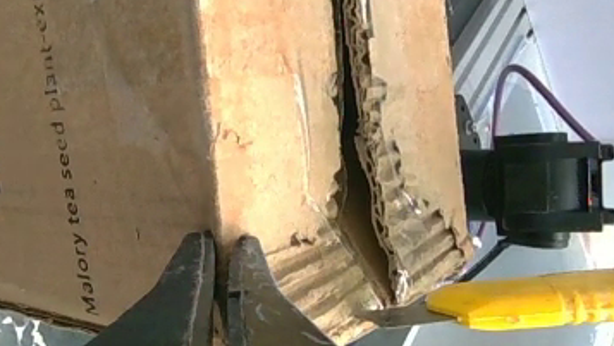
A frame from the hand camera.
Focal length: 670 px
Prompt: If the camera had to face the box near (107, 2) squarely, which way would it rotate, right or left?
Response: Left.

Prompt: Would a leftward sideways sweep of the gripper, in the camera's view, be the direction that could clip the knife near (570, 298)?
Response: No.

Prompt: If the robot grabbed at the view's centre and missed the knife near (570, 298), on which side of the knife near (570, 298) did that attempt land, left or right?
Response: Left.

